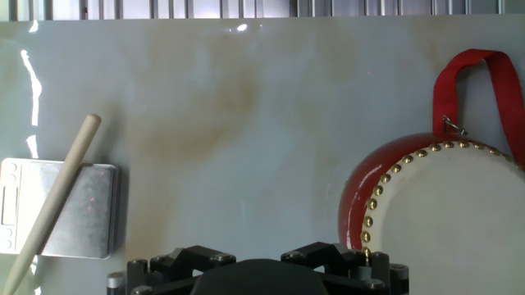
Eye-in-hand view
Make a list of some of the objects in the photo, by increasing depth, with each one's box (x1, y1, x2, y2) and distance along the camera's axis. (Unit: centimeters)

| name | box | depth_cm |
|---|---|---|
| red drum | [339, 49, 525, 294] | 31.0 |
| wooden drumstick | [3, 114, 101, 295] | 39.1 |
| silver digital scale | [0, 158, 118, 259] | 40.1 |

